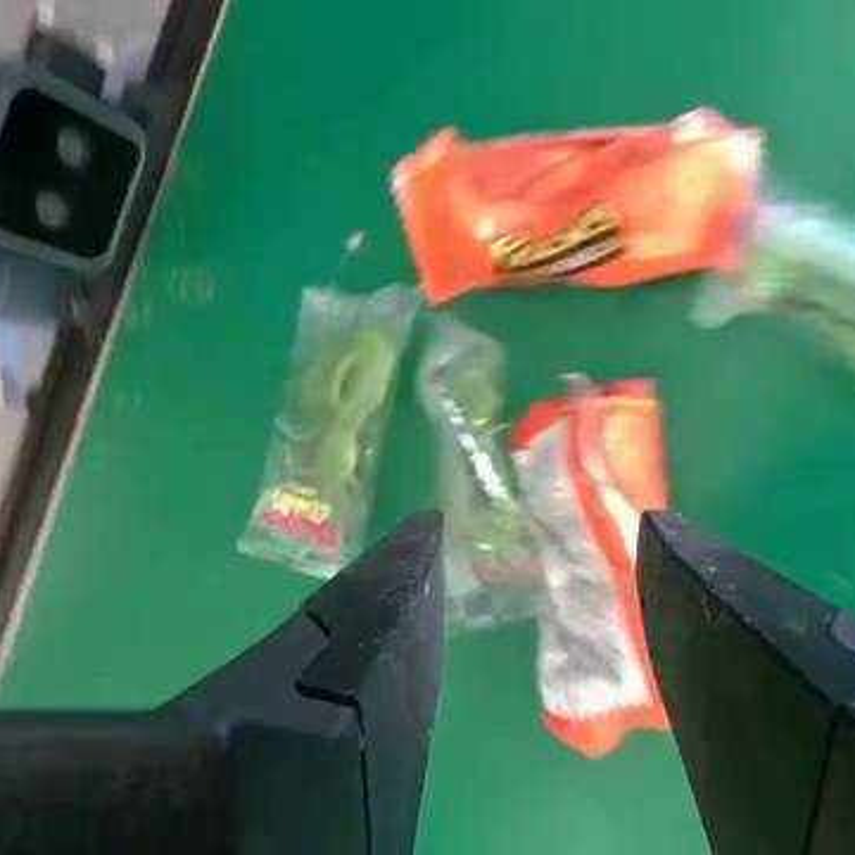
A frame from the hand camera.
1. Turning the camera which way, right or left, would fail to move the orange-red pack near (592, 571) toward the centre of the frame?
Left
2. If you swept your eyes down from the top edge of the picture, which of the orange-red pack near (592, 571) or the orange pack near (578, 212) would you come to first?
The orange pack
